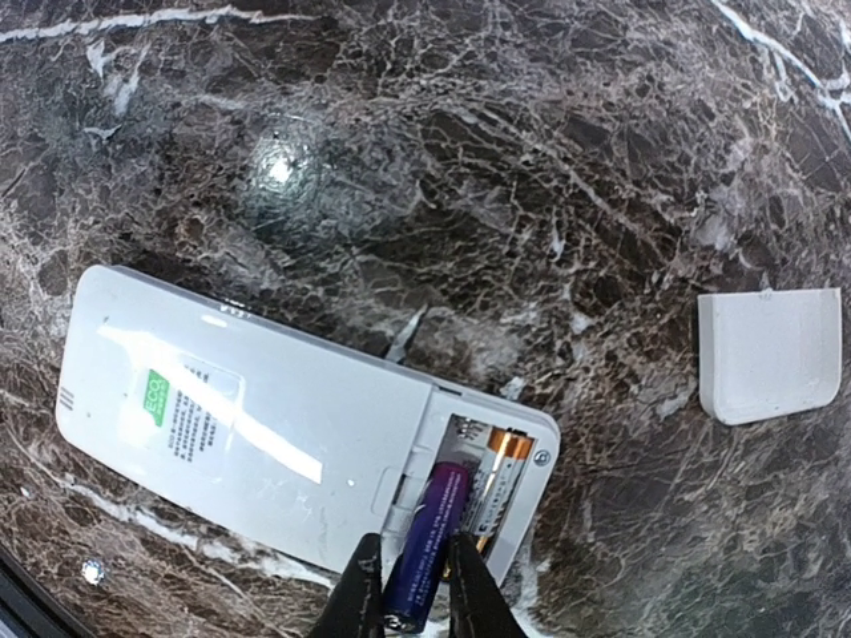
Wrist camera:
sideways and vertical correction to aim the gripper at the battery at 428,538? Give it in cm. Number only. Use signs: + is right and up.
[0.3, 0.4]

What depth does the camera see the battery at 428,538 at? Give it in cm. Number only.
9.2

